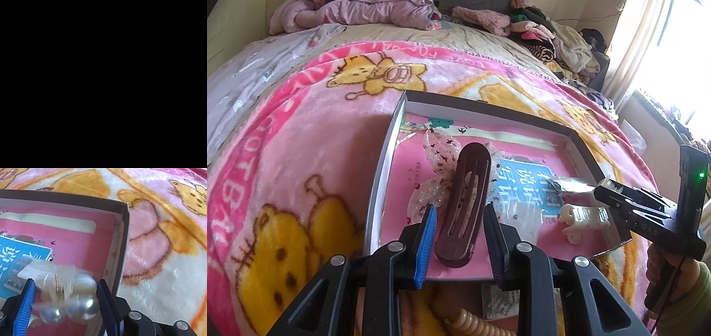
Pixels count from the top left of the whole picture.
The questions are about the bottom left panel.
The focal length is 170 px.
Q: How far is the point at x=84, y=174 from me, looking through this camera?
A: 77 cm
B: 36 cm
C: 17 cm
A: B
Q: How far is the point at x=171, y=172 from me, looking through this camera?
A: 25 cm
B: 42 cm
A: B
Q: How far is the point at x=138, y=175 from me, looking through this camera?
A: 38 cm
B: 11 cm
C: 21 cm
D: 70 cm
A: A
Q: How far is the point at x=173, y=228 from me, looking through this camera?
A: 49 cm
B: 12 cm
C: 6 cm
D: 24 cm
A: D
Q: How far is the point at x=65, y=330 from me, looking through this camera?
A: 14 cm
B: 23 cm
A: A
